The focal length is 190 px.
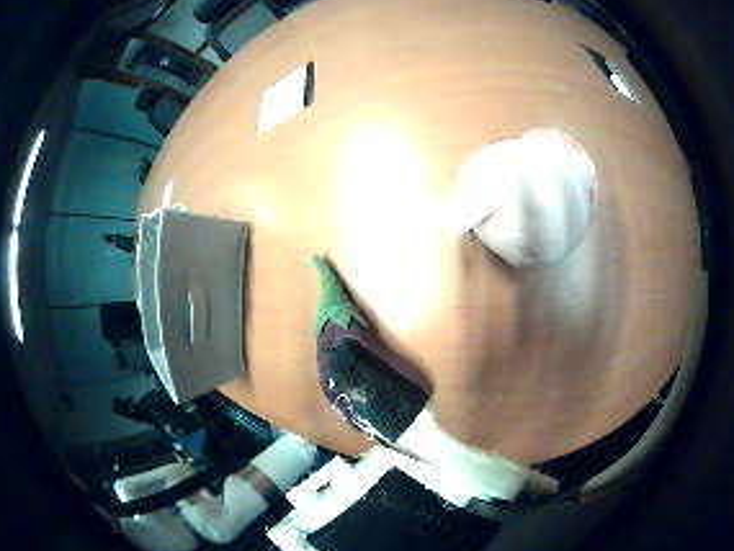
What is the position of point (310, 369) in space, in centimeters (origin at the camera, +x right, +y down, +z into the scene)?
(-8.7, 14.9, 28.0)

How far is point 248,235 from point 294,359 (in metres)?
0.235

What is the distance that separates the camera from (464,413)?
20.2cm

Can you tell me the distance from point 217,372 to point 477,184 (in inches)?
18.39

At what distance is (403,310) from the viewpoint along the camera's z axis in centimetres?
22.4

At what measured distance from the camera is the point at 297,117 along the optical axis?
0.264m

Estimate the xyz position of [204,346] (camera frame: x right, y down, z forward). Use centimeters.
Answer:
(-27.6, 12.8, 25.6)

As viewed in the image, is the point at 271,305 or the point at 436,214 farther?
the point at 271,305

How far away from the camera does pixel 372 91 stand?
0.214m

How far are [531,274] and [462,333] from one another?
0.100m

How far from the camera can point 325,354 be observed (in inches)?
7.16

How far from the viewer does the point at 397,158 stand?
212 mm

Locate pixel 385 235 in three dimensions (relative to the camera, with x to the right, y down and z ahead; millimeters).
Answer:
(22, -47, 225)

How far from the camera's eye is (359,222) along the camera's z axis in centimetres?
23.6

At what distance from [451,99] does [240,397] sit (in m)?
0.703

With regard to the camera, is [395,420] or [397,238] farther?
[397,238]

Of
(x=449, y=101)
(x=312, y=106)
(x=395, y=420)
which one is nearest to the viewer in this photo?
(x=395, y=420)

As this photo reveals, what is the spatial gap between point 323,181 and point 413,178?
126 millimetres

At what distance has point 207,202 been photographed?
14.98 inches

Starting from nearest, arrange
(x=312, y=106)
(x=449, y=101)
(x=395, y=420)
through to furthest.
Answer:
1. (x=395, y=420)
2. (x=449, y=101)
3. (x=312, y=106)

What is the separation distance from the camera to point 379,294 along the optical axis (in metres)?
0.232

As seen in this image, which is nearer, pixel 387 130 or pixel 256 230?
pixel 387 130

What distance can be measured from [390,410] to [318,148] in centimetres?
34.6
